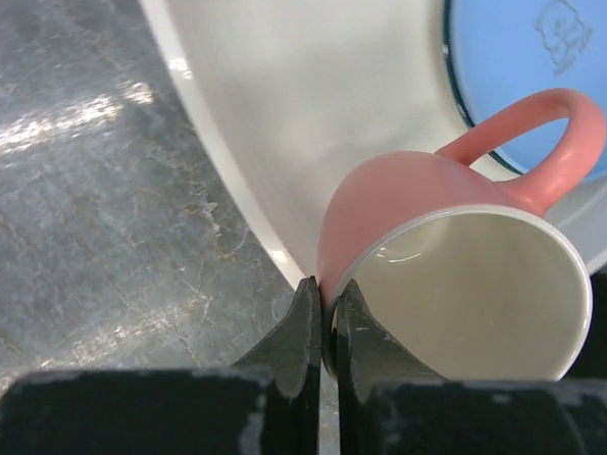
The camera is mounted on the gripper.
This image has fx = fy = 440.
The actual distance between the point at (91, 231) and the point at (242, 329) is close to 105 mm.
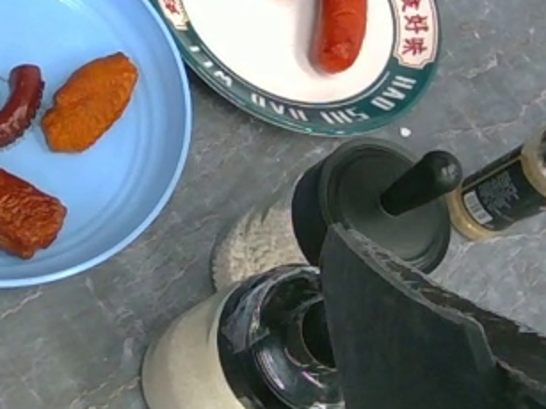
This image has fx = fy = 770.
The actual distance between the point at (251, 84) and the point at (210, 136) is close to 40 mm.
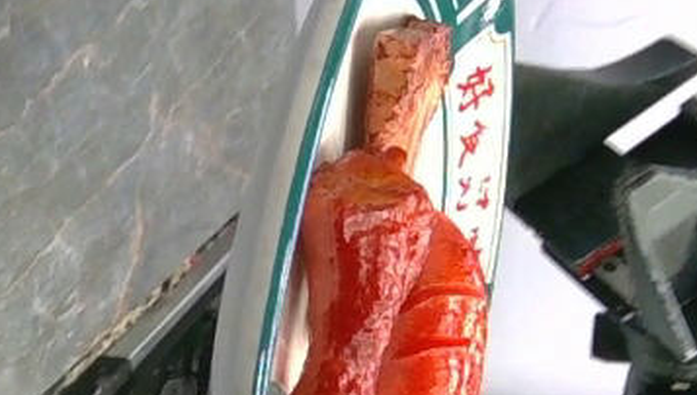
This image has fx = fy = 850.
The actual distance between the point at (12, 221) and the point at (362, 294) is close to 287 mm.
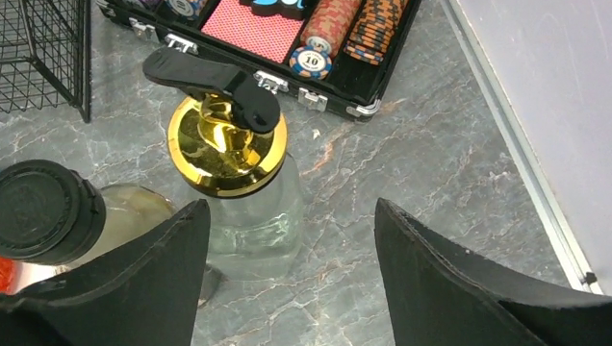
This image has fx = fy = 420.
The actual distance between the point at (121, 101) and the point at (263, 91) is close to 361 mm.
